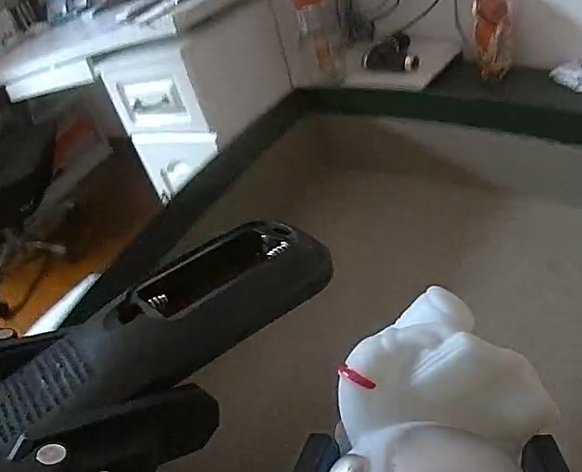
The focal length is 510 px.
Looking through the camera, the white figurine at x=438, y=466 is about 7.6 centimeters away.
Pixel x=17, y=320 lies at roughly 159.5 centimeters from the camera.
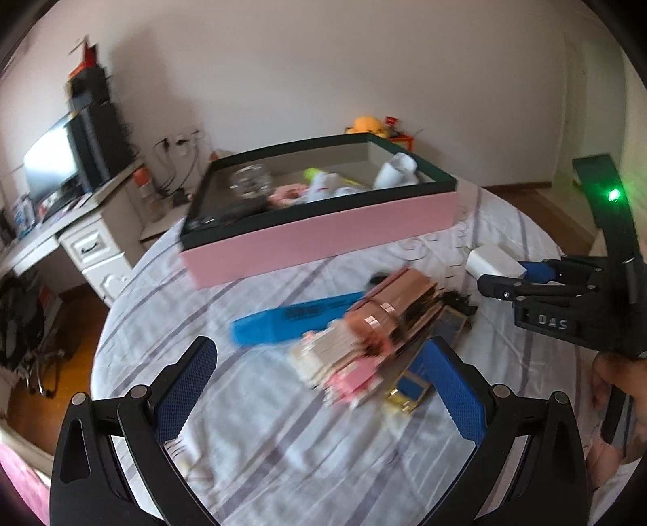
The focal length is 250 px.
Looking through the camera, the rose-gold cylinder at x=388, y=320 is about 13.1 centimeters away.
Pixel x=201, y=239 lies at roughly 19.3 centimeters from the camera.
